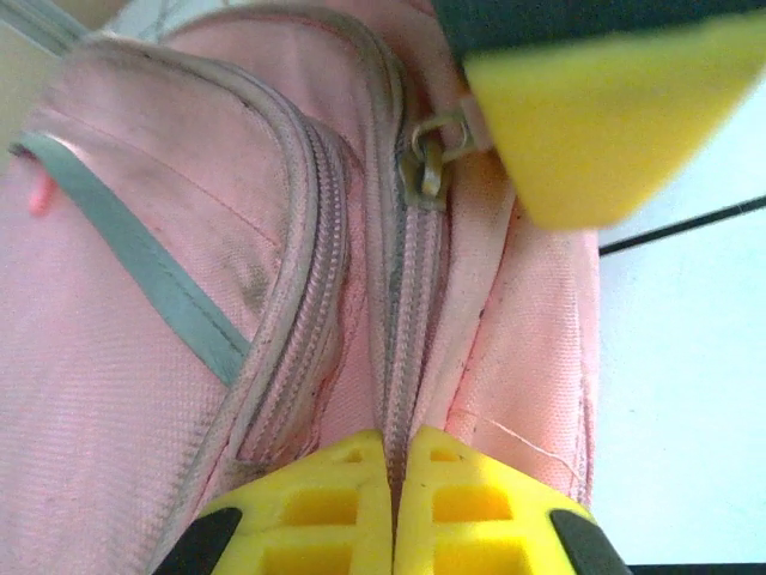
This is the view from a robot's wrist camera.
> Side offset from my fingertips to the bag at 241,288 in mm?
41 mm left to line up with the bag at 241,288.
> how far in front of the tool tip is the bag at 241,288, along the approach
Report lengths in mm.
Close to 50 mm.
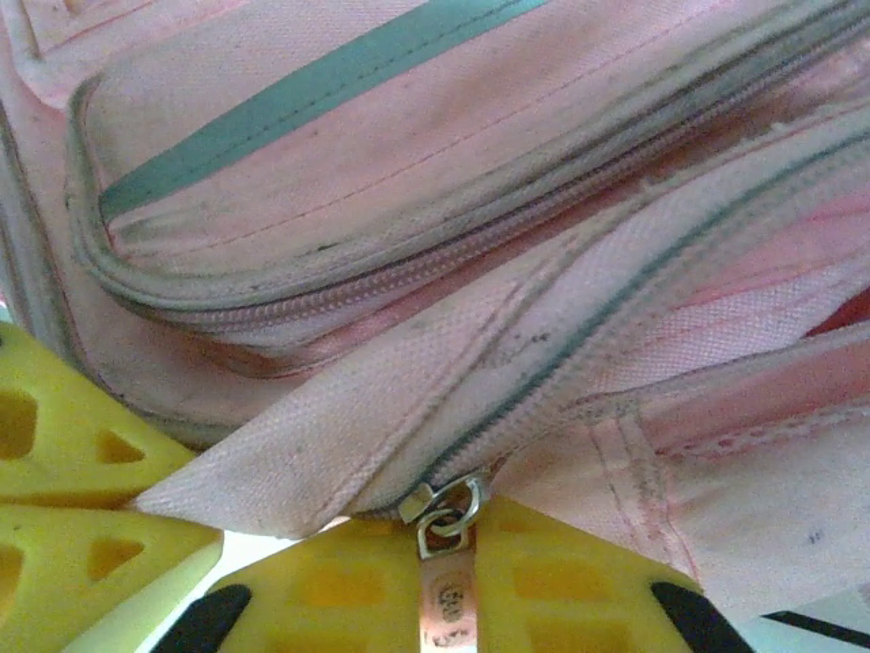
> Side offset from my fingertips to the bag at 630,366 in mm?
29 mm right to line up with the bag at 630,366.
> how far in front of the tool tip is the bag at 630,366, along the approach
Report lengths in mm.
Close to 6 mm.
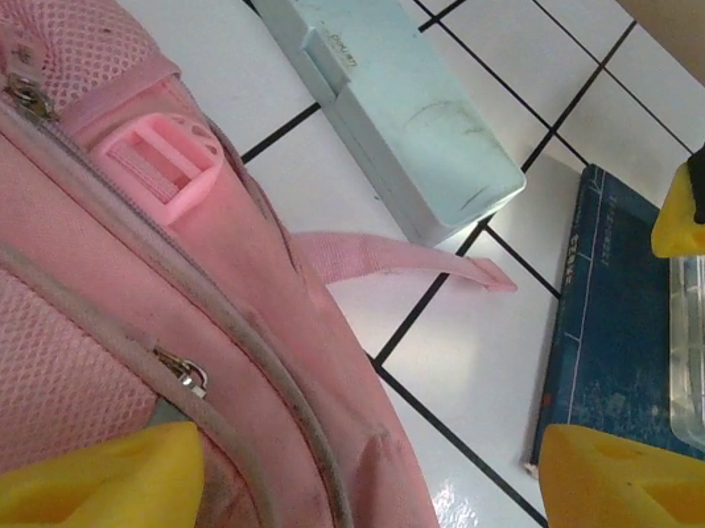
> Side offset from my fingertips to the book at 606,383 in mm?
114 mm right to line up with the book at 606,383.
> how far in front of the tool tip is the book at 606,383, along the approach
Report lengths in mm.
Close to 126 mm.
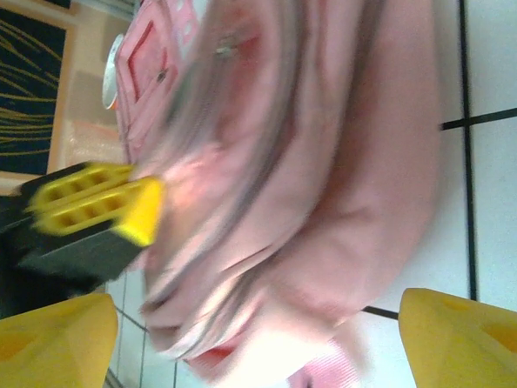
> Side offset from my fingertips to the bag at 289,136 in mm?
19 mm right to line up with the bag at 289,136.
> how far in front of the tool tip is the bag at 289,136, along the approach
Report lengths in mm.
Close to 101 mm.
